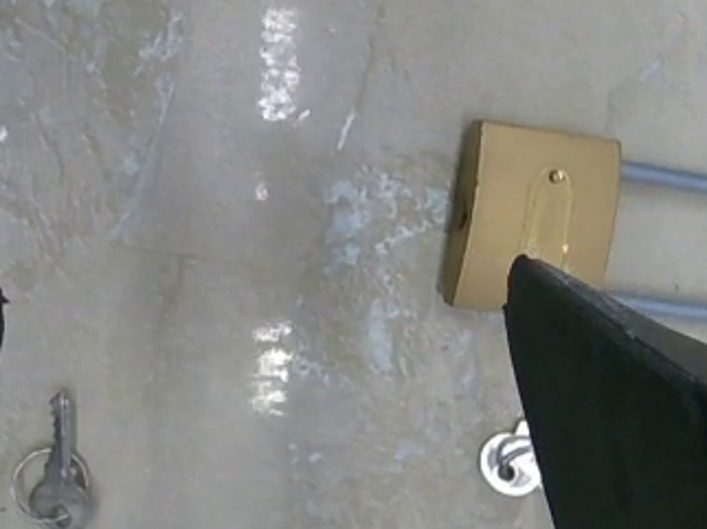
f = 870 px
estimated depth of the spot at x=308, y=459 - 0.279m
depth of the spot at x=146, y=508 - 0.270m
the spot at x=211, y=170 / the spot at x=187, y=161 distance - 0.008m
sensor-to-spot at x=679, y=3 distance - 0.277m
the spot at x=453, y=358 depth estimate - 0.282m
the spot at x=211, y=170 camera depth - 0.255m
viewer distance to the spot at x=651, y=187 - 0.286m
